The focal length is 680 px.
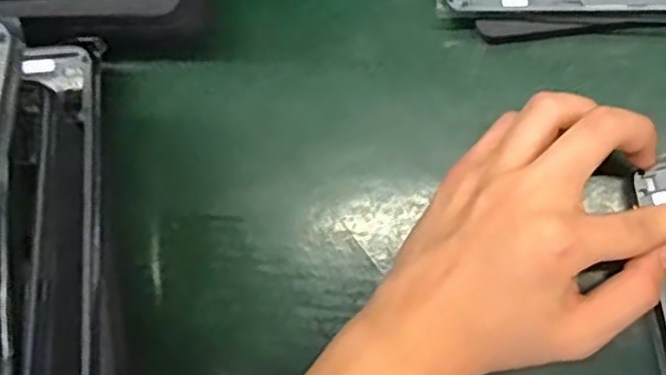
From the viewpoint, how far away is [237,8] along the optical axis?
13.99 inches

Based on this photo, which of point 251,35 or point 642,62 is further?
point 251,35

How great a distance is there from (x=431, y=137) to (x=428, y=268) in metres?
0.074

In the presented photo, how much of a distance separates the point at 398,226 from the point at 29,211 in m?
0.146

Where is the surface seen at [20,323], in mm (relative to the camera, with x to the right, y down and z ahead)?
(-110, 50, 288)

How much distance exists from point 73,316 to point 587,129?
22.3 centimetres

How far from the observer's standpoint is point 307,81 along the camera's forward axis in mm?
343

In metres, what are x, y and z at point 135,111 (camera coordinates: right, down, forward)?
(-0.087, -0.036, 0.352)

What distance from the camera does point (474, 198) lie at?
10.55 inches

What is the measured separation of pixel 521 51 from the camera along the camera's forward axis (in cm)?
31.7

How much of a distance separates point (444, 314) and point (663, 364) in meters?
0.101

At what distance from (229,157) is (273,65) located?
0.049 meters

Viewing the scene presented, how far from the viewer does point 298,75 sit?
1.131 feet

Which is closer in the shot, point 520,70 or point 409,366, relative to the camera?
point 409,366

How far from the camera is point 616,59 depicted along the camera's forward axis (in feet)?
0.991

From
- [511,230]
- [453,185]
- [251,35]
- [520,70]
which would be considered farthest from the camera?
[251,35]

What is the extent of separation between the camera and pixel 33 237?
30.1cm

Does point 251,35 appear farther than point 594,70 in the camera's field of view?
Yes

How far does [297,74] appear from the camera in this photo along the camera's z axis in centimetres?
34.5

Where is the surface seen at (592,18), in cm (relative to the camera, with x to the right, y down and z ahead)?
(12.0, -7.9, 29.7)

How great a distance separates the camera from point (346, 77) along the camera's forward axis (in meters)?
0.339

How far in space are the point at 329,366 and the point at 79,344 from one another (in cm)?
10.5

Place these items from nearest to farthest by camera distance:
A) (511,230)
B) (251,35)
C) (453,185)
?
1. (511,230)
2. (453,185)
3. (251,35)
